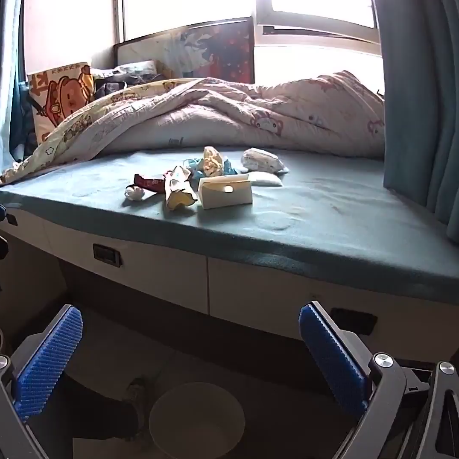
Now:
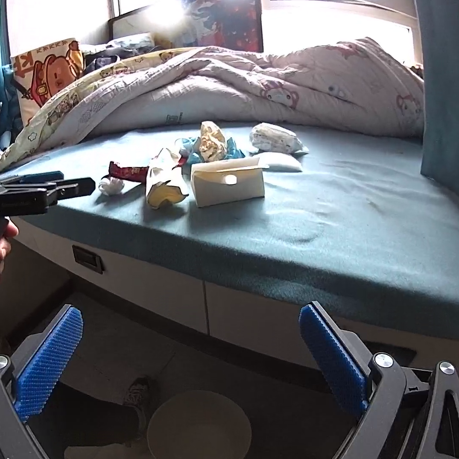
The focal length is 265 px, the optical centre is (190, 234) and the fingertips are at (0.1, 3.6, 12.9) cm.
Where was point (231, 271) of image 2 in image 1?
[229, 249]
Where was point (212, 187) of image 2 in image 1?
[215, 194]
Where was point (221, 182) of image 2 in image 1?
[221, 190]
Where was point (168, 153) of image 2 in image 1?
[180, 169]
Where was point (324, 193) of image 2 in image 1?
[298, 200]
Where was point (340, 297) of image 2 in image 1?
[304, 263]
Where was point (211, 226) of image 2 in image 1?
[215, 221]
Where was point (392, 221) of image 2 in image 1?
[349, 219]
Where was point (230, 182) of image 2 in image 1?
[228, 191]
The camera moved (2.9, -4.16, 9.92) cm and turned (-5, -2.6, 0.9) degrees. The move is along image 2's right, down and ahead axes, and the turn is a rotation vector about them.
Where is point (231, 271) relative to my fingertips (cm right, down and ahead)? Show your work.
In image 1: (229, 249)
Lens distortion: small
With the camera's turn undone = (229, 249) rotated by (5, 2.6, -0.9) degrees = (241, 225)
Disparity in y = 225 - 271 = -46 px
Pixels from centre = 225 - 234 = -9 px
Depth = (focal length · move down - pixels from centre · move ahead) / disparity = (265 · (-4.16) - (-9) · 9.92) / (-46) = (-1102.4 - (-89.28)) / (-46) = -1013.12 / (-46) = 22.0 cm
Right of the camera = (x - centre x) · depth / focal length = (231 - 190) · 22.0 / 265 = 3.4 cm
Down from the camera = (y - centre y) · depth / focal length = (271 - 234) · 22.0 / 265 = 3.1 cm
Offset = (right, down, depth) - fingertips = (3.4, 3.1, 22.0) - (0.1, 3.6, 12.9) = (3.3, -0.5, 9.1) cm
Between the fingers? no
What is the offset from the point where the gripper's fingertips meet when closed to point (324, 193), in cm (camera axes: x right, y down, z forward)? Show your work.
In image 1: (298, 200)
Lens distortion: too large to triangulate
Depth by eye ≈ 28.7 cm
Right of the camera ≈ 16.2 cm
Down from the camera ≈ -5.0 cm
Offset = (right, down, depth) - fingertips = (16.2, -5.0, 28.7) - (0.1, 3.6, 12.9) = (16.1, -8.6, 15.8) cm
Between the fingers? no
